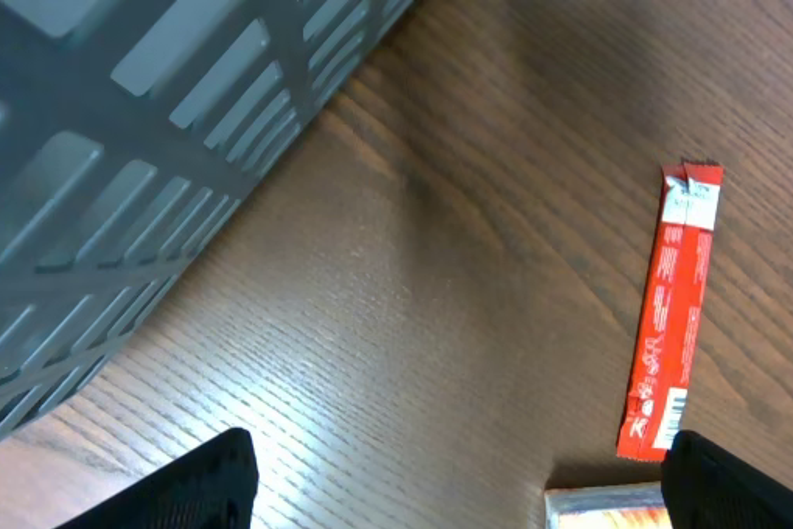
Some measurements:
the red stick packet size along longest axis = 15.6 cm
the red stick packet aperture needed = 2.9 cm
the red stick packet depth value = 26.3 cm
